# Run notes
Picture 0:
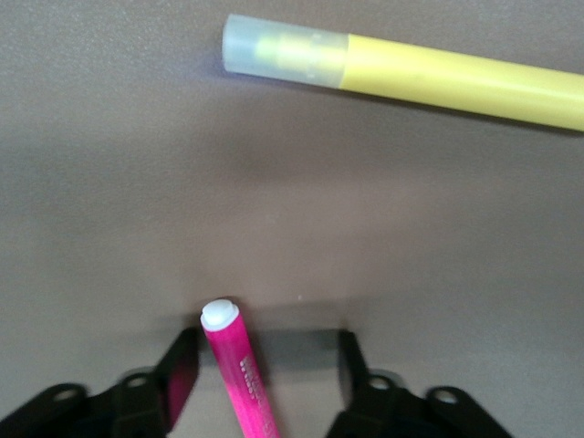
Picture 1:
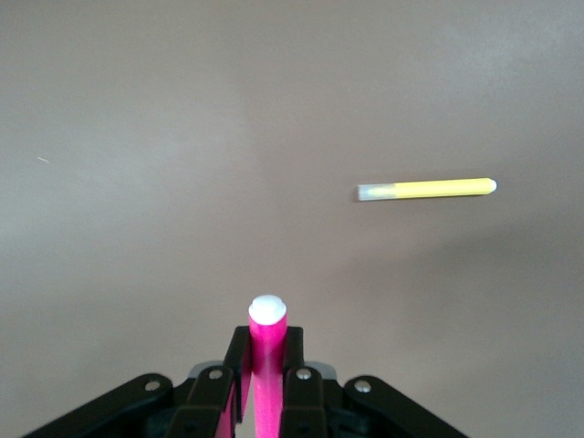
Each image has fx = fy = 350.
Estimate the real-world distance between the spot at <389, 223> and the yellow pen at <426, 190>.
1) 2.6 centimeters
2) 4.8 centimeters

2

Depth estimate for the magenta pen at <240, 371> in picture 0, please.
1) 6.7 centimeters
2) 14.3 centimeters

2

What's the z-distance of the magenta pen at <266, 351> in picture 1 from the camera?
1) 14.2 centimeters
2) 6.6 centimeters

1

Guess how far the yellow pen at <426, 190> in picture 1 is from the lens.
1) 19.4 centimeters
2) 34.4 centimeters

2

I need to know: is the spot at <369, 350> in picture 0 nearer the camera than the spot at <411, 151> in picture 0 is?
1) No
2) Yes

1

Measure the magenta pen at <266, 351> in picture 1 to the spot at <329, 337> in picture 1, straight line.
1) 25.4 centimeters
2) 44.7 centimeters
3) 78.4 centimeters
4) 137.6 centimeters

1

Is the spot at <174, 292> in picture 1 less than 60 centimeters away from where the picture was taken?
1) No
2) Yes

2

